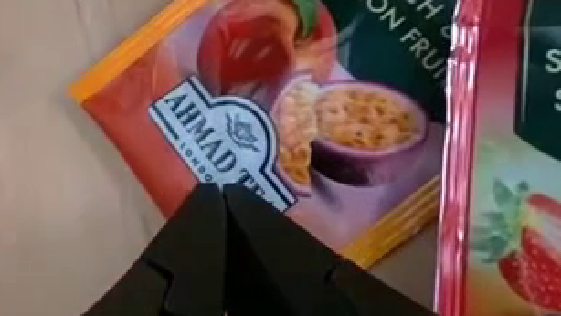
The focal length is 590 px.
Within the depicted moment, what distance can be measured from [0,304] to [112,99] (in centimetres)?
4.3

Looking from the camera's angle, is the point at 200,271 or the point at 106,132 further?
the point at 106,132

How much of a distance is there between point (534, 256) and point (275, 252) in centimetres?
4.1

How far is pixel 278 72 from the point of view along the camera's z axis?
107 mm

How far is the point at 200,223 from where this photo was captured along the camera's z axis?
0.285 feet

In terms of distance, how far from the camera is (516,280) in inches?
3.76

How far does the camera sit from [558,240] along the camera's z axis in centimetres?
9.6

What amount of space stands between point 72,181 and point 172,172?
0.02 m

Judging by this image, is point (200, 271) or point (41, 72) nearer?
point (200, 271)

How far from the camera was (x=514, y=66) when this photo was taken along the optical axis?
10.1 cm

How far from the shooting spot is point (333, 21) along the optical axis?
0.354 ft

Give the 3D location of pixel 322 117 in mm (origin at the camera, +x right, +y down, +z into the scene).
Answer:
(7, -7, 105)

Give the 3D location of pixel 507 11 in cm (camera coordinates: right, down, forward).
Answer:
(3.6, -2.4, 10.2)

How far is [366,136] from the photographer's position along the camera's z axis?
0.10 meters

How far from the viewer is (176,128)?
0.11 meters

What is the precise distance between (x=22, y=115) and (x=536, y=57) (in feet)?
0.30

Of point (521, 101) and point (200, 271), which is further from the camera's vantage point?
point (521, 101)

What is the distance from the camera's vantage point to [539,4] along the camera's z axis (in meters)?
0.10

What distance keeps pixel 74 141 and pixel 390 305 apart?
0.220ft

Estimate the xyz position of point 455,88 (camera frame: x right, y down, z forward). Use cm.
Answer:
(2.7, -1.1, 10.1)
